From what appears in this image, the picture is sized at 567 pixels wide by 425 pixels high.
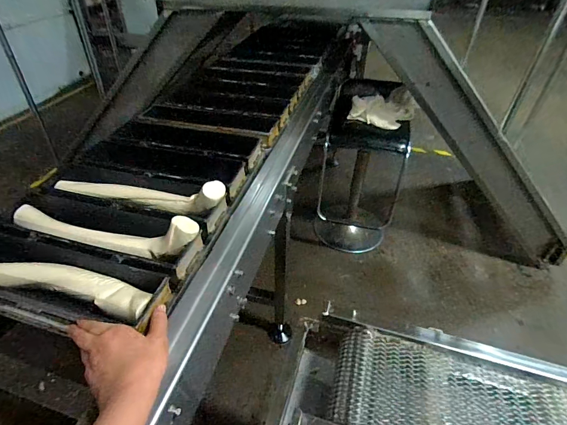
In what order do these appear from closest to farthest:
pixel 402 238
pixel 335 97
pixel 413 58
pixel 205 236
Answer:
1. pixel 205 236
2. pixel 413 58
3. pixel 335 97
4. pixel 402 238

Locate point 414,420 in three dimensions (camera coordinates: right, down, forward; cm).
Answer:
(18.1, 29.1, 48.6)

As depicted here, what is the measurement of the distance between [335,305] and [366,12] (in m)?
1.288

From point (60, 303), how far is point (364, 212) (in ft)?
5.489

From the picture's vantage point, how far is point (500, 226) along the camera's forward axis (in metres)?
1.821

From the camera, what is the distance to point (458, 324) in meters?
1.624

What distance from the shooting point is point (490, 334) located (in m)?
1.608

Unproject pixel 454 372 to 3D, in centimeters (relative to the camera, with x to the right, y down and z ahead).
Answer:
(26.6, 25.0, 54.8)

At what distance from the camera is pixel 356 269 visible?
5.933 feet

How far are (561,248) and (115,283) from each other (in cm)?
204.0

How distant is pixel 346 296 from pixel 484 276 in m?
0.740

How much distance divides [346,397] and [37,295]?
50.3 centimetres

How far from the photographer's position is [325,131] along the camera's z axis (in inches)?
66.59

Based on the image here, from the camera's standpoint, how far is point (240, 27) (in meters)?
1.534

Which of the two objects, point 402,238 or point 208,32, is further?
point 402,238

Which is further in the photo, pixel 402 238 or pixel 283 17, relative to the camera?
pixel 402 238

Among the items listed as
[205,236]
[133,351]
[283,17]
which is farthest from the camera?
[283,17]

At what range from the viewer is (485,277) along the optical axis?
71.69 inches

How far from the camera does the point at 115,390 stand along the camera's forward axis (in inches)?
14.62

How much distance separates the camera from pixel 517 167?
1536 millimetres

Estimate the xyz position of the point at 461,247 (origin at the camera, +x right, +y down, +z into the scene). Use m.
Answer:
(1.005, 0.198, 1.988)

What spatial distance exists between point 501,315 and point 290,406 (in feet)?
4.687

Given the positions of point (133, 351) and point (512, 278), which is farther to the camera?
point (512, 278)
